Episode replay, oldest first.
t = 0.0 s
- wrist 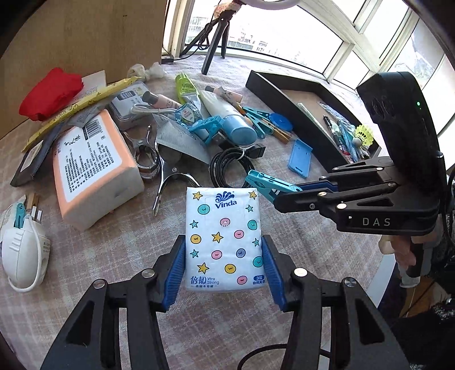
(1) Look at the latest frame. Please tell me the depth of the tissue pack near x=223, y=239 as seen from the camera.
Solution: 109 millimetres
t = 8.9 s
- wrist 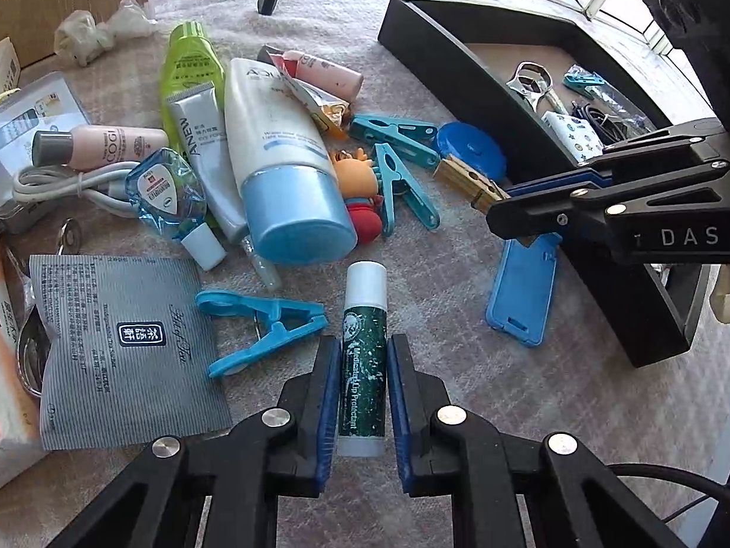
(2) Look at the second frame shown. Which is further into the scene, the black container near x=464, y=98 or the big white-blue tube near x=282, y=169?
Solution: The black container
